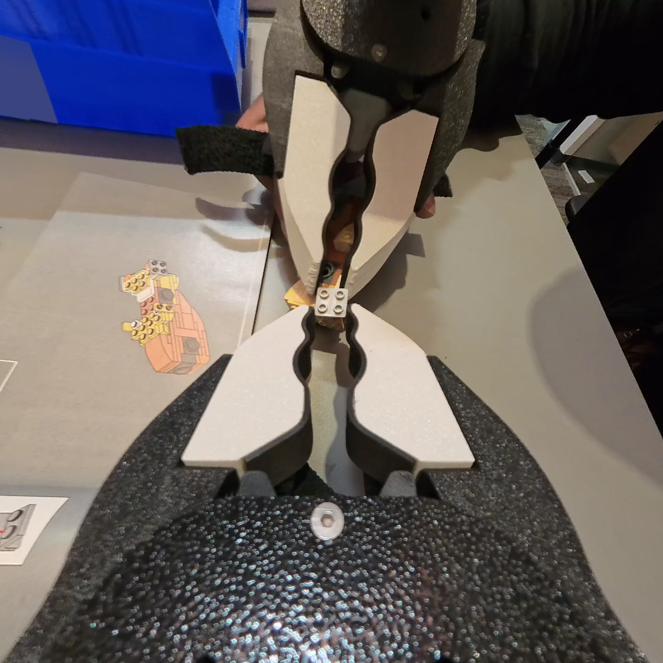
1. 3 in — is the spot at pixel 68,18 closer than that to the camera? (Y/N)
N
2. Looking at this photo, what's the depth of the spot at pixel 416,442? Measure in inches.
I'd say 2.6 in.
3. The spot at pixel 333,659 from the spot at pixel 357,275, distance? Measure in inches.
About 5.1 in apart.
4. Farther one, the spot at pixel 333,659 or the spot at pixel 357,275?
The spot at pixel 357,275 is the farther one.
5. Which one is closer to the lens, the spot at pixel 344,30 or the spot at pixel 497,364, in this image?
The spot at pixel 344,30 is closer.
6. If you measured straight from the spot at pixel 68,18 to the spot at pixel 344,30 with a ruler, what would you get? Measure in inches.
roughly 6.2 in
7. What's the distance from my viewpoint to the spot at pixel 29,463? Measure in inches.
About 4.7 in from the camera.
8. The spot at pixel 416,442 from the spot at pixel 497,364, distance? Measure in inches.
5.9 in
